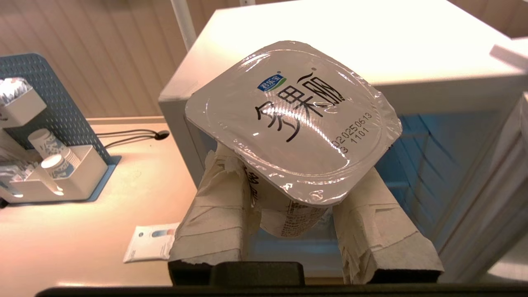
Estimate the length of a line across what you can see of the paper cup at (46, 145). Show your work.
Real size ~ 6.2 cm
Endpoints: (39, 153), (55, 137)
Apparent size = sqrt((55 - 39)**2 + (153 - 137)**2) = 23 px
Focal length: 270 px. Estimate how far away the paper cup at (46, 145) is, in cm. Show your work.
Distance from the camera = focal length * real size / apparent size = 270 * 6.2 / 23 = 72.8 cm
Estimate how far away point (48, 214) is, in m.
0.80
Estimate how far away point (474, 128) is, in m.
0.29
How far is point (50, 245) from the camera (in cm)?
72.4
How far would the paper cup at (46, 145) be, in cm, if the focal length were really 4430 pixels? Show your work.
Distance from the camera = focal length * real size / apparent size = 4430 * 6.2 / 23 = 1194.2 cm
